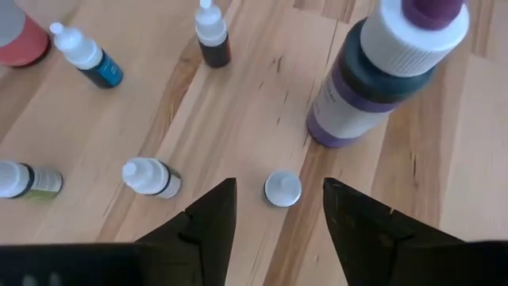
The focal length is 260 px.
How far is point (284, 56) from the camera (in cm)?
18.0
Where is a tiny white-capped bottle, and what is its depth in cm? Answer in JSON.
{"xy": [282, 189], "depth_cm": 11.2}
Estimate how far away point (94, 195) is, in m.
0.152
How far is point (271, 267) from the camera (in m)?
0.144
